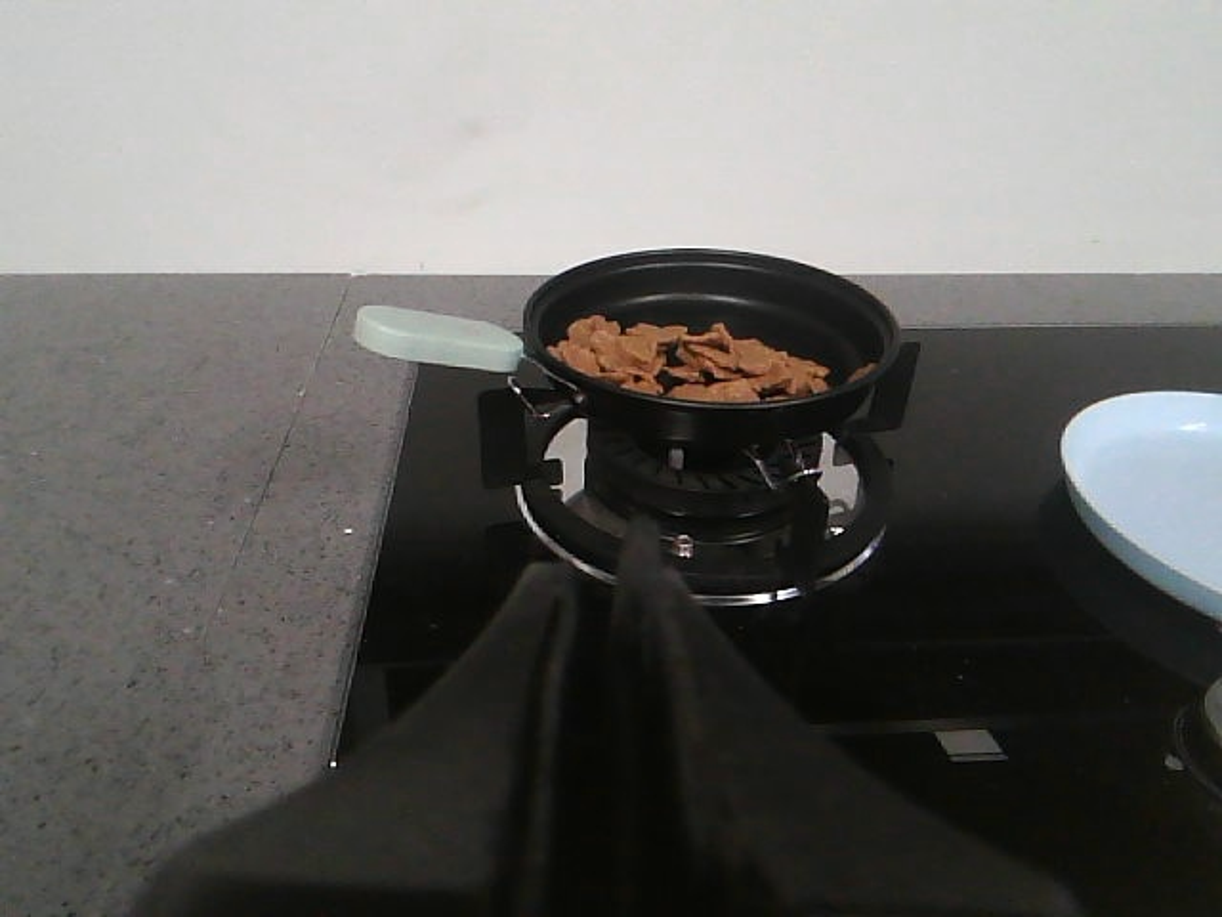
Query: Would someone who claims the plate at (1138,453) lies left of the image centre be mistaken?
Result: yes
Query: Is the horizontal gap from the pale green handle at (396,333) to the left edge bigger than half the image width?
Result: no
